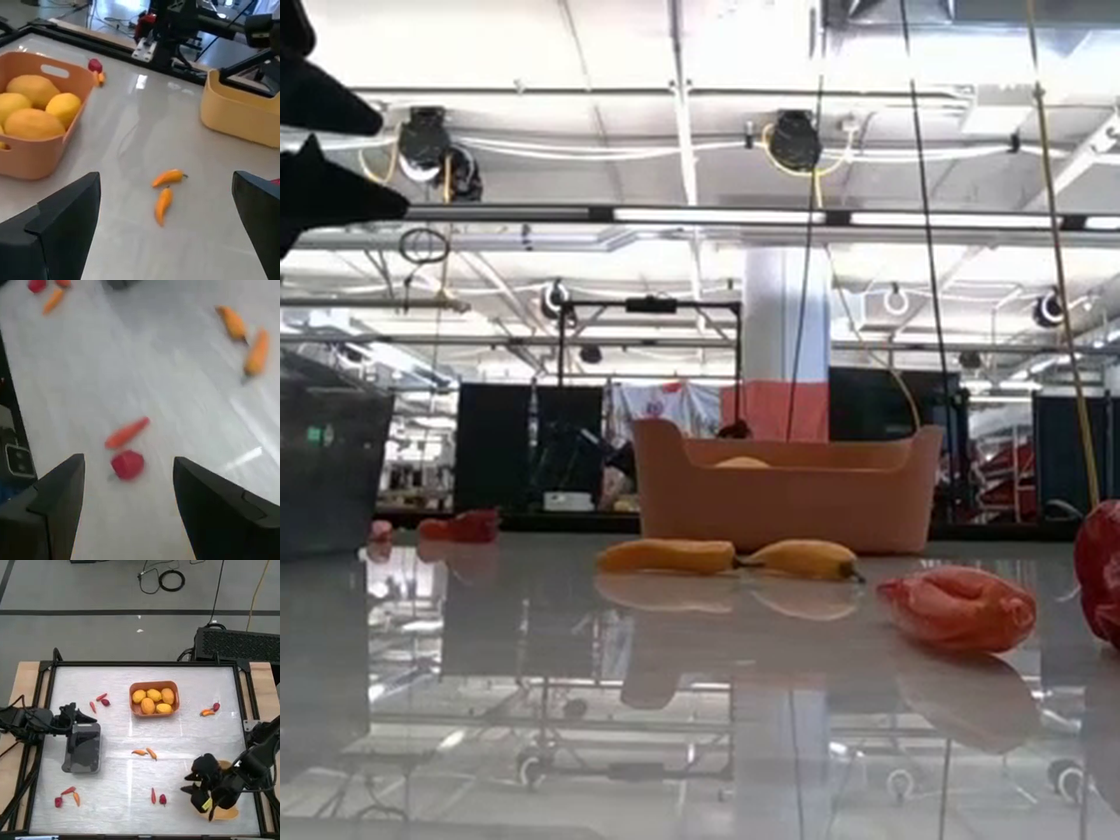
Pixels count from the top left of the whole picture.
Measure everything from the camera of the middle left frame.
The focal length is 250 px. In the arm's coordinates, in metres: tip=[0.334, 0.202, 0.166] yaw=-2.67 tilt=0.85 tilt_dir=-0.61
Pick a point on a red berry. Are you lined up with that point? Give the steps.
Red berry: pixel (127, 465)
Where the gripper would land if lowered vertically: (199, 494)
Offset right in the image: about -0.065 m
Offset up in the image: about 0.030 m
Image right, in the arm's axes = (cos(yaw), sin(yaw)) = (cos(-2.67), sin(-2.67)) = (-0.891, -0.454)
Image up, in the arm's axes = (-sin(yaw), cos(yaw)) = (0.454, -0.891)
Move = offset right * image right + offset up * image up = -0.065 * (-0.891, -0.454) + 0.030 * (0.454, -0.891) = (0.072, 0.003) m
Goal = tip + move = (0.334, 0.202) + (0.072, 0.003) = (0.406, 0.205) m
Length of the move = sqrt(0.072^2 + 0.003^2) = 0.072 m
Lined up (within 0.02 m)? 0.072 >= 0.02, so no
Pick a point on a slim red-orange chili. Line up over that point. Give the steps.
Slim red-orange chili: pixel (127, 433)
Where the gripper would land if lowered vertically: (199, 494)
Offset right in the image: about -0.068 m
Offset up in the image: about 0.069 m
Image right, in the arm's axes = (cos(yaw), sin(yaw)) = (cos(-2.67), sin(-2.67)) = (-0.891, -0.454)
Image up, in the arm's axes = (-sin(yaw), cos(yaw)) = (0.454, -0.891)
Move = offset right * image right + offset up * image up = -0.068 * (-0.891, -0.454) + 0.069 * (0.454, -0.891) = (0.092, -0.031) m
Goal = tip + move = (0.334, 0.202) + (0.092, -0.031) = (0.426, 0.171) m
Length of the move = sqrt(0.092^2 + (-0.031)^2) = 0.097 m
Already lined up (within 0.02 m)? 0.097 >= 0.02, so no
